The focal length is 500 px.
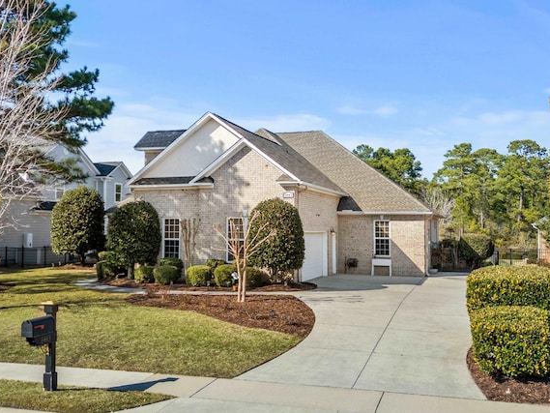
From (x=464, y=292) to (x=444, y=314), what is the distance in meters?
4.79

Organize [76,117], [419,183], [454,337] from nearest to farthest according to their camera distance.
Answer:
[454,337], [76,117], [419,183]

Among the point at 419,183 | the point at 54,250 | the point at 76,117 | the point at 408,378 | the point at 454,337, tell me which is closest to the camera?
the point at 408,378

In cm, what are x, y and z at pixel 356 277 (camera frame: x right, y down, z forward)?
(367, 319, 2243)

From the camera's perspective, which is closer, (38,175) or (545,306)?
(545,306)

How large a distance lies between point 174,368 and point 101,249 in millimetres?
20681

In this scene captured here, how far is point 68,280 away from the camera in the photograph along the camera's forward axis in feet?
69.7

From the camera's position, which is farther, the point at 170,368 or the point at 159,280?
the point at 159,280

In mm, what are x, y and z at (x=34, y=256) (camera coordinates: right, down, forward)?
(-14817, 3093, 30488)

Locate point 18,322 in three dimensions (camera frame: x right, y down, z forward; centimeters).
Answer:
(-617, 279, 1194)

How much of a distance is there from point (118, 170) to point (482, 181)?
37.2 metres

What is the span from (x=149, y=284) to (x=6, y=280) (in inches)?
292

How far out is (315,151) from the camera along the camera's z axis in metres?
28.1

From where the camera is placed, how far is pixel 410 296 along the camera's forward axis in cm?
1640

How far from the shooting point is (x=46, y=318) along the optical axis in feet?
23.9

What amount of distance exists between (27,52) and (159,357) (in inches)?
441

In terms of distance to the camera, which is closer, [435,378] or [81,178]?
[435,378]

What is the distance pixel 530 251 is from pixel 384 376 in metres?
28.8

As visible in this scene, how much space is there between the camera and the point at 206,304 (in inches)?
559

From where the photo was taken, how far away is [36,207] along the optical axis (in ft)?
101

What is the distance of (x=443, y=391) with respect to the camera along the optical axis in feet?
24.4

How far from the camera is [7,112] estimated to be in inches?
577

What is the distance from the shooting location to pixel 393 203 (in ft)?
77.5
